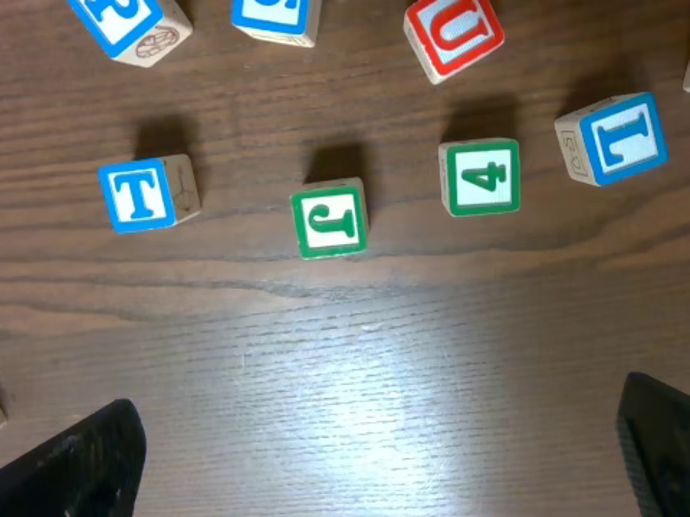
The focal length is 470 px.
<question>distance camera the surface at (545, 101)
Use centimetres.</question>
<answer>21</answer>
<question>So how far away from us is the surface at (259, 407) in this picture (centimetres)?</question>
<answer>27</answer>
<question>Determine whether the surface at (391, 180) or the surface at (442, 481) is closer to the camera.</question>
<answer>surface at (391, 180)</answer>
